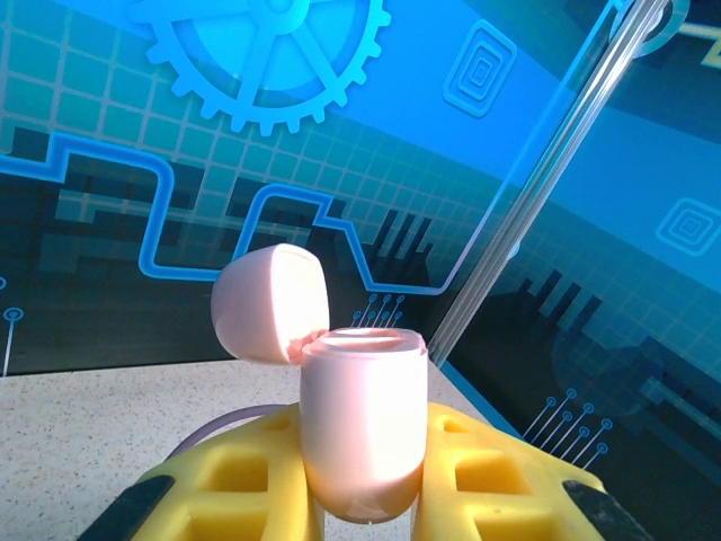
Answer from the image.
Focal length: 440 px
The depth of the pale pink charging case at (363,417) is 62 millimeters.
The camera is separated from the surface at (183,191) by 504 millimeters.
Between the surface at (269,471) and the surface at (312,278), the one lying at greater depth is the surface at (312,278).
